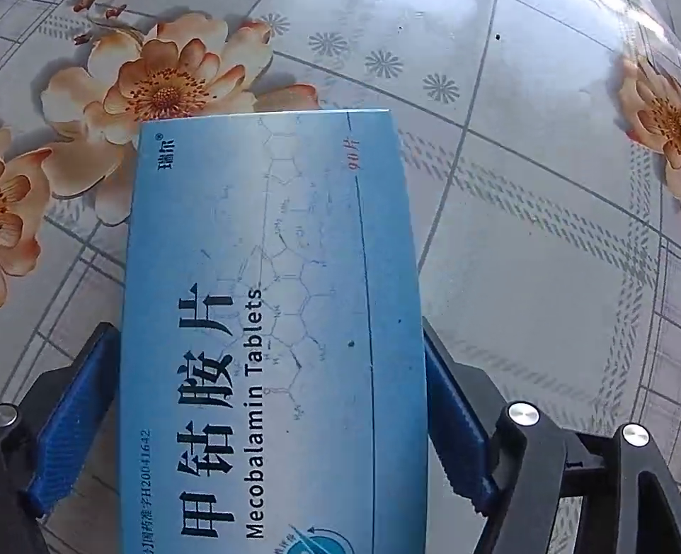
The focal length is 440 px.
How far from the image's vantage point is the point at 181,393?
8.4cm

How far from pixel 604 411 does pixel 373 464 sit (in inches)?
4.06

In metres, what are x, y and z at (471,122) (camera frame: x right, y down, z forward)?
(0.053, -0.057, 0.156)

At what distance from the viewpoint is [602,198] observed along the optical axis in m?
0.156

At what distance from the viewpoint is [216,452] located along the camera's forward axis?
8.1 cm

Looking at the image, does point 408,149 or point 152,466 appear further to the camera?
point 408,149

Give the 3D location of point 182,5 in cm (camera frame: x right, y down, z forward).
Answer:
(-6.7, -12.1, 15.7)

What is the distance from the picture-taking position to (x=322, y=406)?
0.087 meters

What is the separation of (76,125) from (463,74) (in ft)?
0.517

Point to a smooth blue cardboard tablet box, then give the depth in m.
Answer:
(269,358), 0.088 m

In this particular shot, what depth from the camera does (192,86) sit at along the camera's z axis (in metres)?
0.146

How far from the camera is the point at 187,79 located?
0.147 metres

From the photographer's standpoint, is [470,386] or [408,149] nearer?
[470,386]

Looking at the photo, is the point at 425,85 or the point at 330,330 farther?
the point at 425,85

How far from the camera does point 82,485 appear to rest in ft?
0.353

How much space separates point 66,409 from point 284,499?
47 millimetres

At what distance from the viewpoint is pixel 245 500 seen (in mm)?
78

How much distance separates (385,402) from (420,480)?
1.9 centimetres
